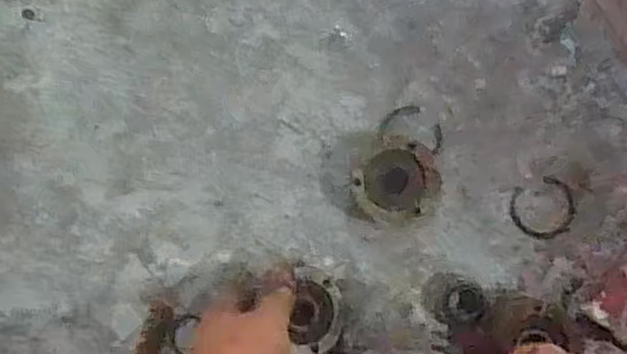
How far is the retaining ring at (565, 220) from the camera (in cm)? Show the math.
Endpoints: (508, 208), (575, 208)
Physical size: about 5.1 cm
Apparent size = 575 - 508 = 67 px
Focal length: about 650 px
Distance from the camera = focal length * physical size / apparent size = 650 * 5.1 / 67 = 49.5 cm
